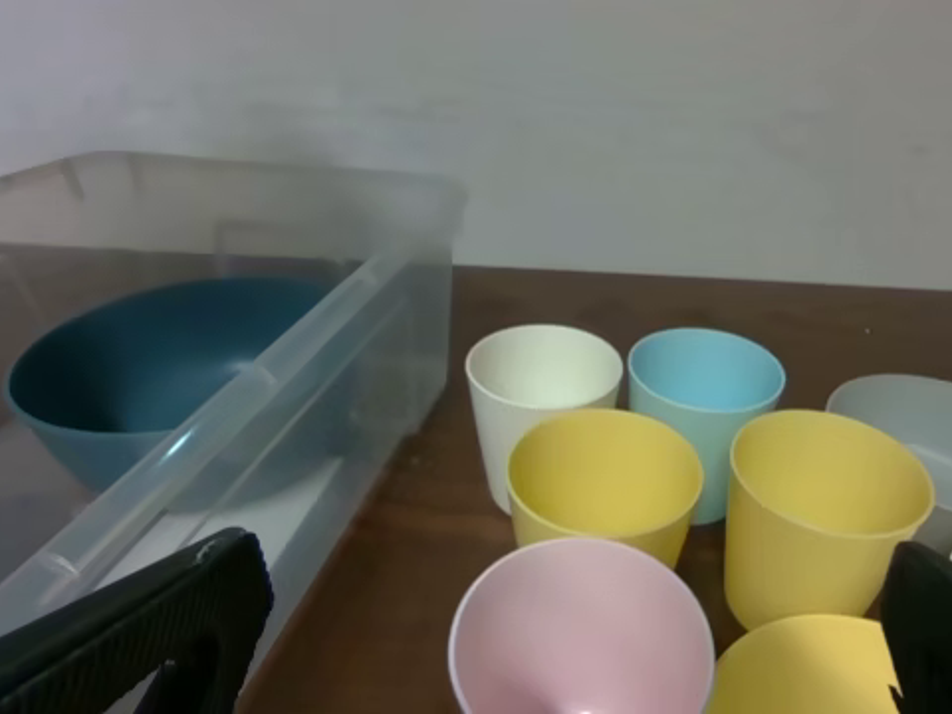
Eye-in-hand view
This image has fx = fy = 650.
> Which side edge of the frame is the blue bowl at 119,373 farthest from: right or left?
right
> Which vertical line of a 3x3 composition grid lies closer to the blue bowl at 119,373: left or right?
left
